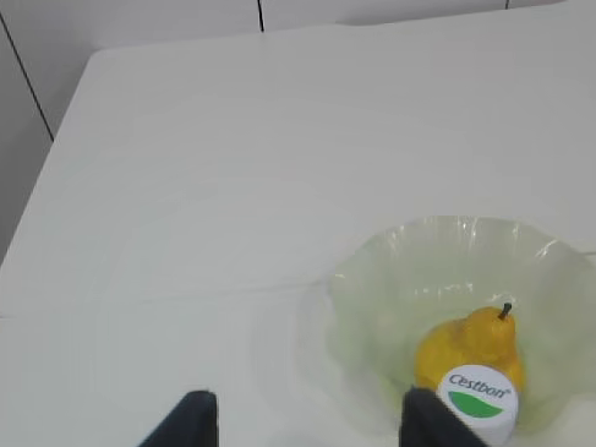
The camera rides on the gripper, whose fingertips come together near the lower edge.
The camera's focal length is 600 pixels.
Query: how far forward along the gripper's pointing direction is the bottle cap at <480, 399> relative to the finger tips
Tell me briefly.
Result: About 11.2 cm along the axis.
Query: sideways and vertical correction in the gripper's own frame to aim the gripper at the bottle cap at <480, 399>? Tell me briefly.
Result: It's 7.2 cm to the right and 6.4 cm down.
